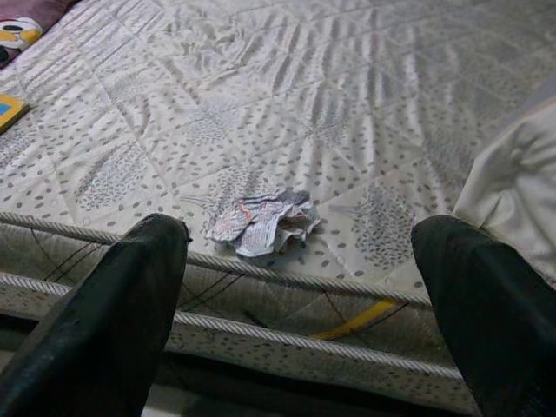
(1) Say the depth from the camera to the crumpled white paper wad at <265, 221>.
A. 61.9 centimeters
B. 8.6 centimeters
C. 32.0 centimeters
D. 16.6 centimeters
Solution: C.
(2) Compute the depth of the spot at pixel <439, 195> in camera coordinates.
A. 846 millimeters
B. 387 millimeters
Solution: B.
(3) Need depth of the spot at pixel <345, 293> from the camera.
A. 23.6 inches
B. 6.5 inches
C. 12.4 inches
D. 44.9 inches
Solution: C.
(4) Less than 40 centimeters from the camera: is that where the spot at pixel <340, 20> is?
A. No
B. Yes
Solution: A.
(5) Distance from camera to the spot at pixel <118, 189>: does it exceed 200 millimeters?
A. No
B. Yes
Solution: B.
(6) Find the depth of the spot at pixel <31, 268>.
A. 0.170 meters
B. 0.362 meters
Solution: B.
